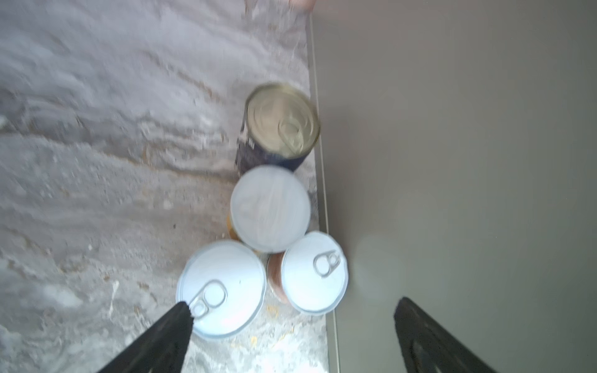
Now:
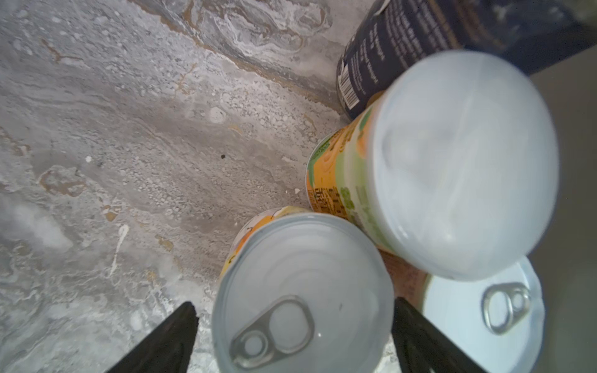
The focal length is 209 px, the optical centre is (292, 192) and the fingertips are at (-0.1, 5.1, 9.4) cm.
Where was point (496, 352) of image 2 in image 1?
[326, 286]
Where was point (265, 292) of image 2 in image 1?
[200, 281]
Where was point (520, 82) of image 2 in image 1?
[286, 173]
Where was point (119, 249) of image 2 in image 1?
[114, 297]
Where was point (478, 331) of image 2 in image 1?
[314, 278]
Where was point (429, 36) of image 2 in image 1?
[254, 159]
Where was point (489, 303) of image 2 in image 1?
[317, 263]
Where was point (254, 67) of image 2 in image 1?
[186, 173]
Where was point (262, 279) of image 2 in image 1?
[198, 276]
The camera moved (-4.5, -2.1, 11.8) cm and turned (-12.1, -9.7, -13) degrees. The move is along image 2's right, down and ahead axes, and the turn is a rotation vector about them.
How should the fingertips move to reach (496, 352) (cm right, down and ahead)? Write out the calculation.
Match in image 1: (326, 286)
Lens distortion: small
Without the rotation = (326, 286) rotated by (12.1, 9.7, 13) degrees = (343, 248)
Disparity in x = 343 − 496 = -153 px
Pixels from centre = 343 − 292 = 51 px
Depth = (focal length × move right − pixels from centre × move ahead) / disparity = (209 × (-4.5) − 51 × 11.8) / (-153) = (-940.5 − 601.8) / (-153) = -1542.3 / (-153) = 10.1 cm
Right of the camera ≈ 9.9 cm
Down from the camera ≈ 7.2 cm
Offset = (right, down, depth) − fingertips = (9.9, 7.2, 10.1) − (-0.1, 5.1, 9.4) = (10.0, 2.1, 0.7) cm
Between the fingers? no
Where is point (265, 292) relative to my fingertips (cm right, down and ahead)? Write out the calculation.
Match in image 1: (200, 281)
Lens distortion: small, but non-square pixels can throw off triangulation
Depth ≈ 8.2 cm
Right of the camera ≈ -1.1 cm
Down from the camera ≈ 3.6 cm
Offset = (right, down, depth) − fingertips = (-1.1, 3.6, 8.2) − (-0.1, 5.1, 9.4) = (-1.0, -1.5, -1.2) cm
Between the fingers? no
